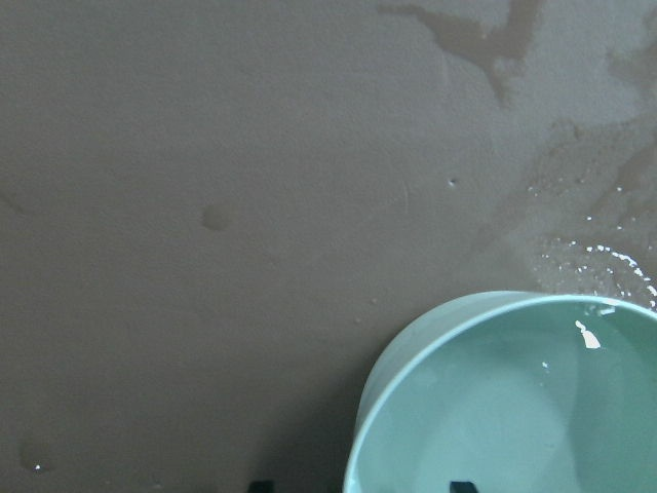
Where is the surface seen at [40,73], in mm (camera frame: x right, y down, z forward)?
(-89, -54, 147)

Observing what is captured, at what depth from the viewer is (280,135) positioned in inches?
6.15

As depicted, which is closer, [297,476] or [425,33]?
[425,33]

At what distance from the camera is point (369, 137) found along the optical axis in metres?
0.159

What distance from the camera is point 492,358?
0.550ft

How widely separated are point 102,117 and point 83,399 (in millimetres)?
96

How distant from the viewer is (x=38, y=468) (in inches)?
6.61

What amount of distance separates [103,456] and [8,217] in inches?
3.48

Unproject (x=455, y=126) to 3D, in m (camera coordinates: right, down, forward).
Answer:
(0.042, -0.041, 0.161)

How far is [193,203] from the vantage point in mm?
157

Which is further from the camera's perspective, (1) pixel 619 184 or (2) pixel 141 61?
(1) pixel 619 184

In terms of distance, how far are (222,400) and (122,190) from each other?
8.0 centimetres

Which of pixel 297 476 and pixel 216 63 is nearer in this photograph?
pixel 216 63

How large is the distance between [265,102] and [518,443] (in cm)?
15.0

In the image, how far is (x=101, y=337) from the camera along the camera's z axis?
162 mm

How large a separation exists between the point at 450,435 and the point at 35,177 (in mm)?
165

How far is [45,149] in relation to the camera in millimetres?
150

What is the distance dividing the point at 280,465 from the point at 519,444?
8.8cm

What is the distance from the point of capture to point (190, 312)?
16.3 centimetres

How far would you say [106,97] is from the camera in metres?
0.150

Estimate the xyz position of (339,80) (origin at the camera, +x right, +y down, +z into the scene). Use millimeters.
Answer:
(3, -55, 155)
